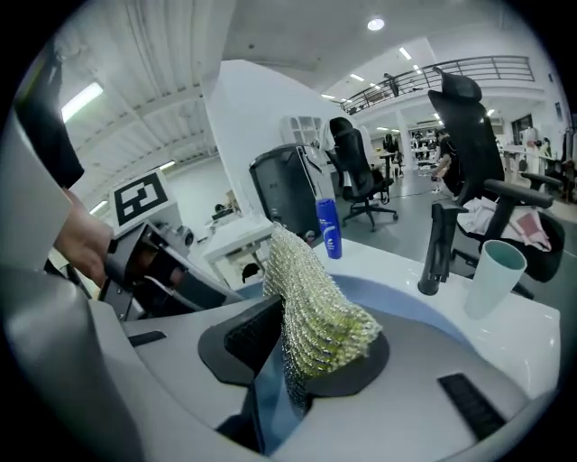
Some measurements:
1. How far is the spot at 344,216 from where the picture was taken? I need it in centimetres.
It's roughly 179.4 centimetres from the lens.
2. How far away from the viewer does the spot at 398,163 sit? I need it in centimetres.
The spot at 398,163 sits about 297.4 centimetres away.
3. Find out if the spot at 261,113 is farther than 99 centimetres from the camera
yes
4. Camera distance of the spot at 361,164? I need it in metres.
Around 1.127 metres.
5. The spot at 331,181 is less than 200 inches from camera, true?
yes
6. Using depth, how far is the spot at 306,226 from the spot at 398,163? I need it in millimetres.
roughly 3537 millimetres
